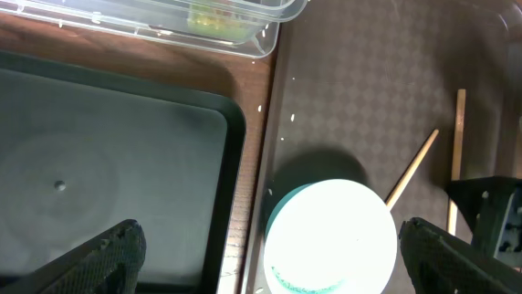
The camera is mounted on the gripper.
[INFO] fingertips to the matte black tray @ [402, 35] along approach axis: 25.8 cm.
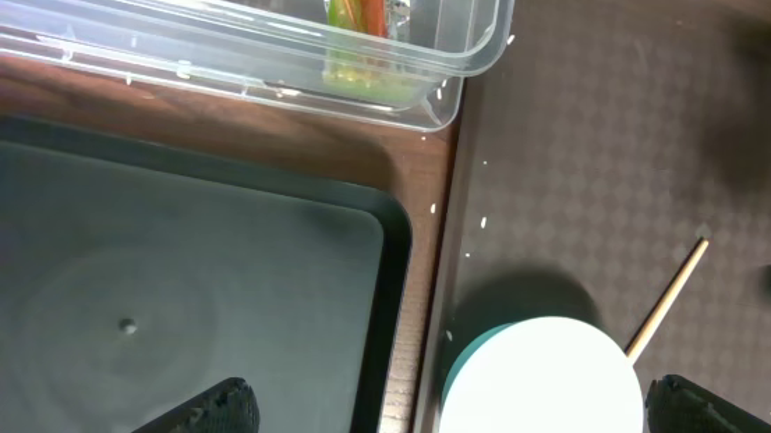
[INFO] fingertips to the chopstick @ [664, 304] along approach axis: 19.6 cm.
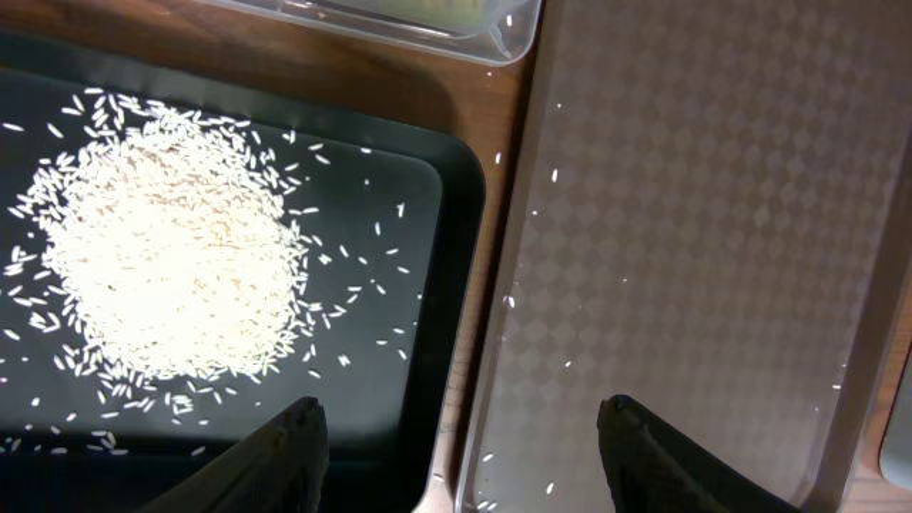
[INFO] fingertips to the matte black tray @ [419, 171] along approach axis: 15.8 cm.
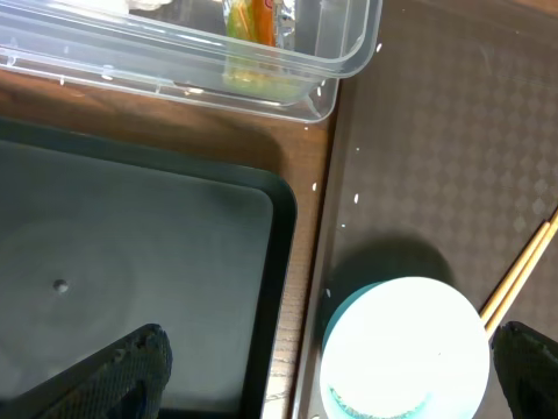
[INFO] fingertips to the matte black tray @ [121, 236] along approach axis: 14.0 cm.
